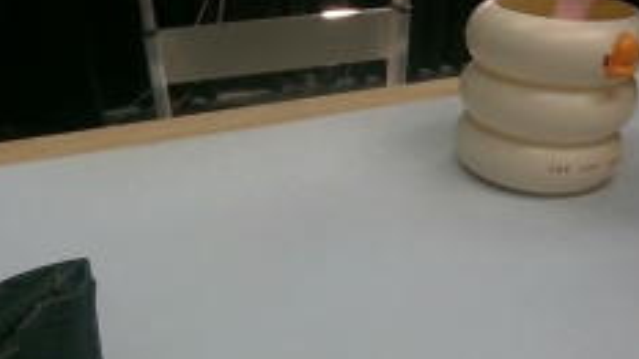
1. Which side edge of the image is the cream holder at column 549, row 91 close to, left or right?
right
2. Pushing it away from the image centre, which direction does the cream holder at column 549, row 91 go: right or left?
right
